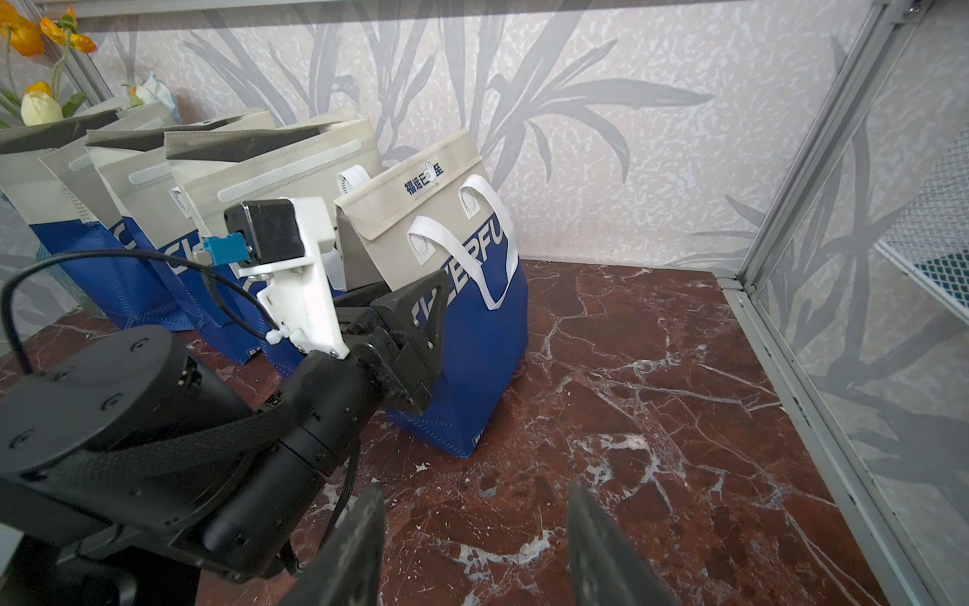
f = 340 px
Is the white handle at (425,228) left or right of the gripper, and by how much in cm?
left: 4.1 centimetres
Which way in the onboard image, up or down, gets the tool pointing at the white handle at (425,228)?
up
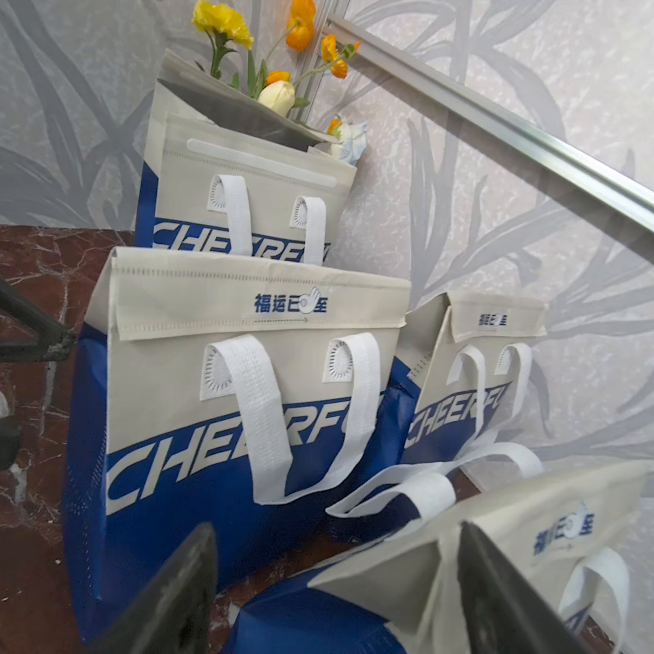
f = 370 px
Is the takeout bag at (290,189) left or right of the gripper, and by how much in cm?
left: 4.9 centimetres
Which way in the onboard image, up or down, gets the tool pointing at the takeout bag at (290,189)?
up
